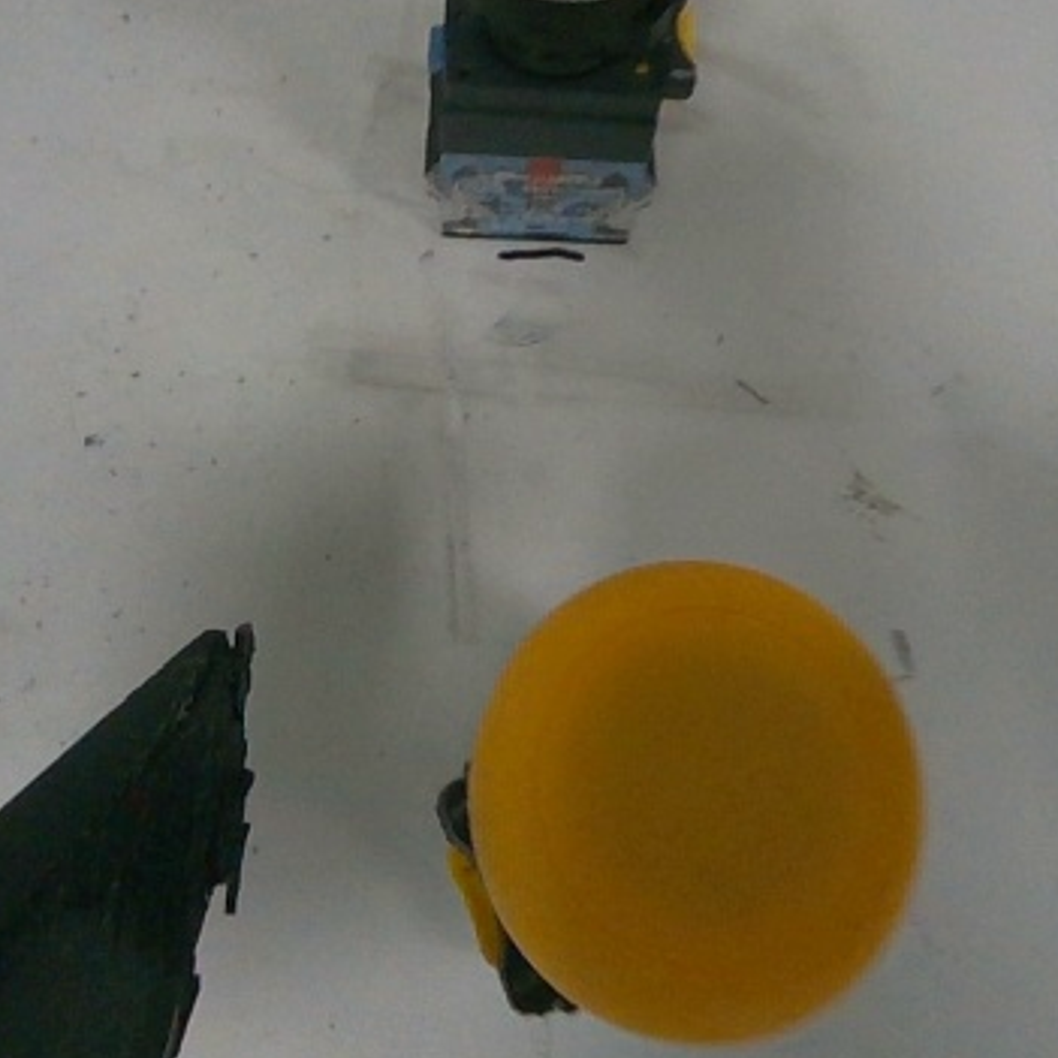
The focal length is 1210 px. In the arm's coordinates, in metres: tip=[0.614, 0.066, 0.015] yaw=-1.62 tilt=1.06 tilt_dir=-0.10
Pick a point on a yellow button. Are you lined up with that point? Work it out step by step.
Yellow button: pixel (691, 836)
Where the gripper would land if it went straight down: (680, 649)
Error right in the image ~ 0.001 m
Error up in the image ~ -0.015 m
Image right, in the arm's axes = (cos(yaw), sin(yaw)) = (cos(-1.62), sin(-1.62)) = (-0.049, -0.999)
Image up, in the arm's axes = (-sin(yaw), cos(yaw)) = (0.999, -0.049)
Move = error right * image right + error up * image up = 0.001 * (-0.049, -0.999) + (-0.015) * (0.999, -0.049) = (-0.015, 0.000) m
New position = tip + move = (0.614, 0.066) + (-0.015, 0.000) = (0.599, 0.066) m
Length of the move = sqrt((-0.015)**2 + 0.000**2) = 0.015 m
Lined up (within 0.02 m)? 0.015 < 0.02, so yes
